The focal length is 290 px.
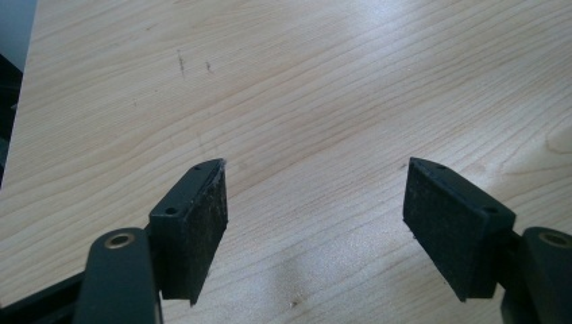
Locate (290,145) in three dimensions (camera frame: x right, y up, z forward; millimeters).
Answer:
(3, 10, 179)

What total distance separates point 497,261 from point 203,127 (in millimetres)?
177

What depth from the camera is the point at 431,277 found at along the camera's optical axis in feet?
0.422

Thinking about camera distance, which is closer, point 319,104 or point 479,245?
point 479,245

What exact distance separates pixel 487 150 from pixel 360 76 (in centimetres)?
8.7

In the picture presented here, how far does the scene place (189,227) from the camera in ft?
0.236

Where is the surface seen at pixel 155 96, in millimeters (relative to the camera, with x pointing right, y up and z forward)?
(-102, 51, 228)

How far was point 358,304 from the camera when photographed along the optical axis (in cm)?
12.9

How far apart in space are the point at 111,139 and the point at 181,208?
7.03 inches

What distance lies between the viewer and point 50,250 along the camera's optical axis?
0.177 meters

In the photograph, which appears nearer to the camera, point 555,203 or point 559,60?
point 555,203

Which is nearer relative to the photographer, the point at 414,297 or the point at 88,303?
the point at 88,303

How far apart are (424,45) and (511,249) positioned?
0.171 metres

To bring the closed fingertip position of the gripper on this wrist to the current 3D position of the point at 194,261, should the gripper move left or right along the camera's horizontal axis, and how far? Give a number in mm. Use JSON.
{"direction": "left", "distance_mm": 33}

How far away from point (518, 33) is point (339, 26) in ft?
0.385

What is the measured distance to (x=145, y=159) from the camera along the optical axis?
0.198m

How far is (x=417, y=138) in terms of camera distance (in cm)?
16.4

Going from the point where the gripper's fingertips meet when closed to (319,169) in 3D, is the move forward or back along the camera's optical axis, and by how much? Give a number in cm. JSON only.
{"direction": "forward", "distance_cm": 5.4}

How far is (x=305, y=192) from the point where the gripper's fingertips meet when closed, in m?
0.049

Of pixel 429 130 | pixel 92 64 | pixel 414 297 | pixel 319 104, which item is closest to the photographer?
pixel 414 297

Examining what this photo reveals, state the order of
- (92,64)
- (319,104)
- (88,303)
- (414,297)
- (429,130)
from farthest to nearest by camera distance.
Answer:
(92,64), (319,104), (429,130), (414,297), (88,303)

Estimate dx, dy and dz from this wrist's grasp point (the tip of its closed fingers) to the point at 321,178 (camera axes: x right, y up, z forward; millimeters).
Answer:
(10, -2, 50)

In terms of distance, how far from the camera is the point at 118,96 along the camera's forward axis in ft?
0.783

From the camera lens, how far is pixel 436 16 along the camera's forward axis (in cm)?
21.0

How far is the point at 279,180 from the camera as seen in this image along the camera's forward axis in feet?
0.554

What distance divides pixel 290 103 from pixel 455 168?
10.5 centimetres

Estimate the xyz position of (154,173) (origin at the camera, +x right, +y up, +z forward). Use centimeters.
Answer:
(-8.6, -0.7, 19.0)
